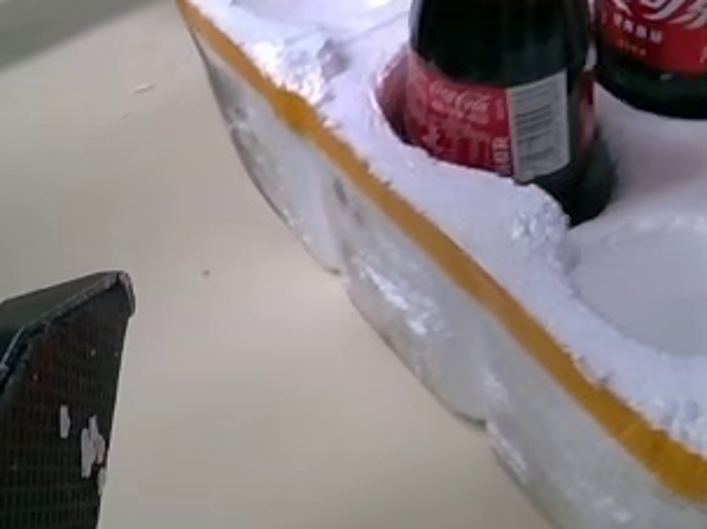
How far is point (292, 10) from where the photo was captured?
34.0 cm

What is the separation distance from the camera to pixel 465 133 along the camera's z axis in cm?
24.3

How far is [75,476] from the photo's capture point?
80mm

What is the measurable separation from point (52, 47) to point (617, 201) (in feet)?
1.086

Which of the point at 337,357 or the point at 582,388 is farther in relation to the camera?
the point at 337,357

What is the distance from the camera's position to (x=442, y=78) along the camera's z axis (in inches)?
9.33

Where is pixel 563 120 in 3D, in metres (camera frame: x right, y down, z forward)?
(0.055, -0.038, 0.244)

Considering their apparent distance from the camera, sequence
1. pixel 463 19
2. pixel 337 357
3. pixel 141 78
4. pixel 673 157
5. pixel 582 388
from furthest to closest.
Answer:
pixel 141 78 > pixel 337 357 > pixel 673 157 > pixel 463 19 > pixel 582 388

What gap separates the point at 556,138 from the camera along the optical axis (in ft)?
0.804

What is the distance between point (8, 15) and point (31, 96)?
8.3 centimetres

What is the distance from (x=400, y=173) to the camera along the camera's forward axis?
0.238 metres

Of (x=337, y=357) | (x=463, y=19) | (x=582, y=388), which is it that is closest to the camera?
(x=582, y=388)

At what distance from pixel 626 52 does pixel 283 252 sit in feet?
0.486

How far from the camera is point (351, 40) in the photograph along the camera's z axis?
0.911 ft

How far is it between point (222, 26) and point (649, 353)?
17.2cm

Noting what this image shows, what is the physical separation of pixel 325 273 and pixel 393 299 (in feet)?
0.222

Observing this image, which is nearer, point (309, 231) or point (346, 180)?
point (346, 180)

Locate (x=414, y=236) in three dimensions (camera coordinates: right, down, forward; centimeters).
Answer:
(1.5, -0.7, 23.9)

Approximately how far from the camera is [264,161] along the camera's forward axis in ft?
1.083

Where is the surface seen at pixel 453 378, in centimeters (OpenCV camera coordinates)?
(2.9, 3.4, 27.5)

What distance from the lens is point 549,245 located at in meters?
0.215

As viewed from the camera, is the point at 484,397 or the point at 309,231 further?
the point at 309,231
